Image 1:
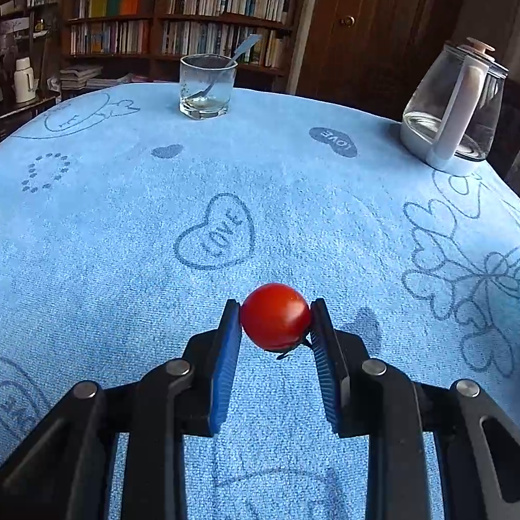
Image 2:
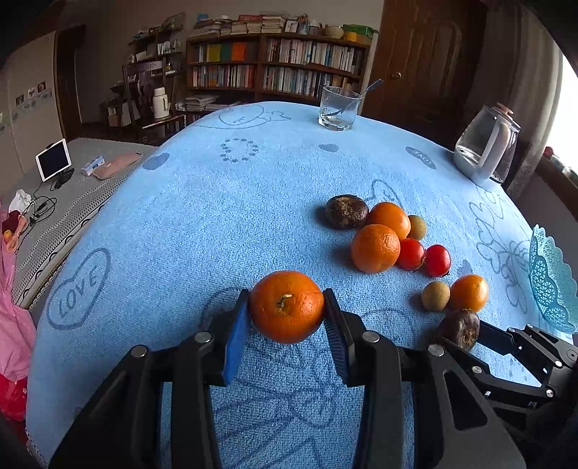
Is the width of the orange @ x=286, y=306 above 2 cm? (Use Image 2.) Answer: yes
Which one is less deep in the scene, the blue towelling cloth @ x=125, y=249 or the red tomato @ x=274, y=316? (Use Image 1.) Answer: red tomato
